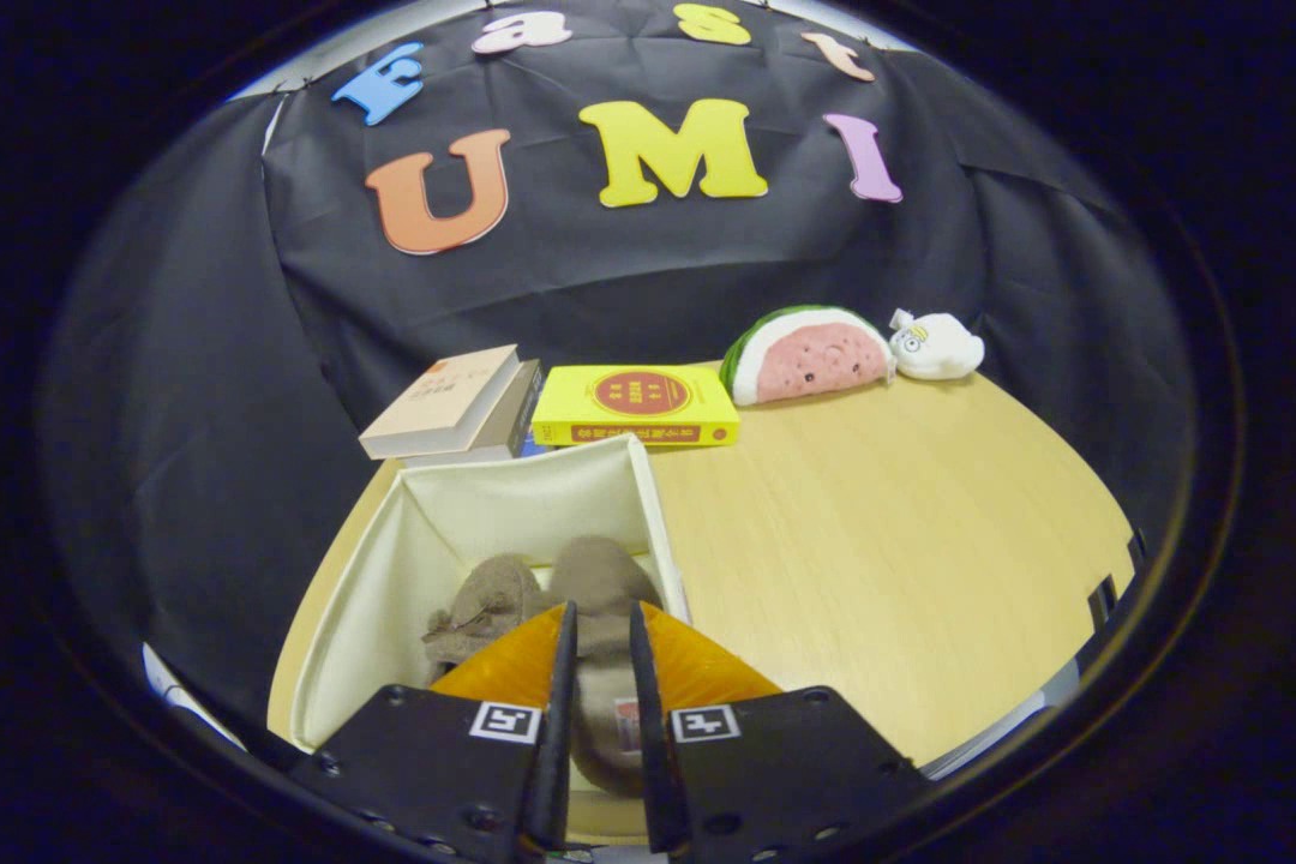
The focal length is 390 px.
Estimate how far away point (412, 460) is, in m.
0.477
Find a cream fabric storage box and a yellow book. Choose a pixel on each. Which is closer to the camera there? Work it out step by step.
Cream fabric storage box: at (382, 576), depth ≈ 21.6 cm
Yellow book: at (636, 406), depth ≈ 49.7 cm
Comparison: 21.6 < 49.7
Closer to the camera: cream fabric storage box
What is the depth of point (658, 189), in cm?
62.5
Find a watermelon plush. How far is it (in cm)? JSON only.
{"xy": [808, 354], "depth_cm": 50.2}
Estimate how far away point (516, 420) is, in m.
0.519
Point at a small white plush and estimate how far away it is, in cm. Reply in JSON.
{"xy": [936, 346], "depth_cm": 47.3}
